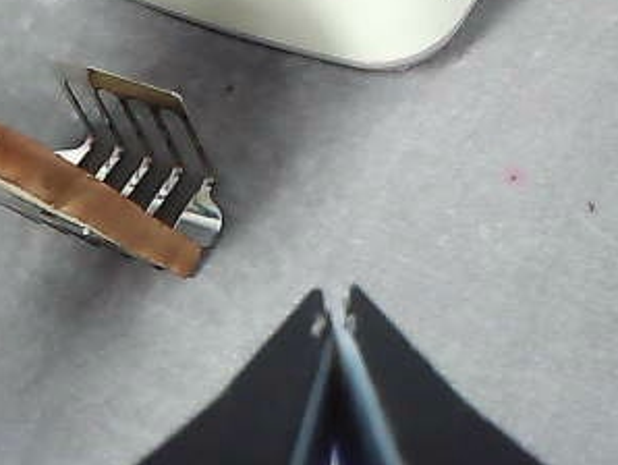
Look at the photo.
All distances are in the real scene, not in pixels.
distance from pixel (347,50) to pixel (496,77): 8 centimetres
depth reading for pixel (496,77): 45 centimetres
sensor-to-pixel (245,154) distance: 47 centimetres
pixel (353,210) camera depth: 44 centimetres
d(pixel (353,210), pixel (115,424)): 14 centimetres
